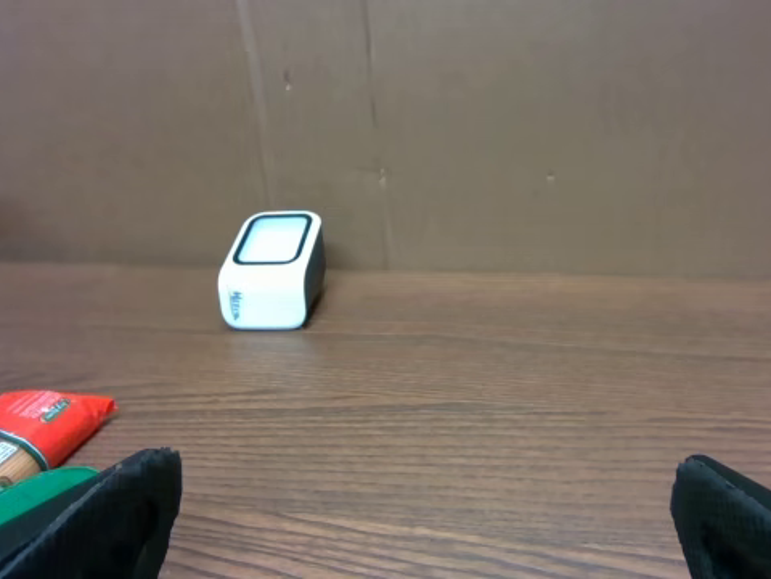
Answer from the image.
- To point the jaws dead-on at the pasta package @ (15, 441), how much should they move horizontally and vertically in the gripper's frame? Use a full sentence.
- The gripper should go 27 cm to the left and 16 cm down.
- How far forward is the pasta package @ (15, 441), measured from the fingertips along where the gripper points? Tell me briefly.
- Roughly 19 cm ahead of the tips.
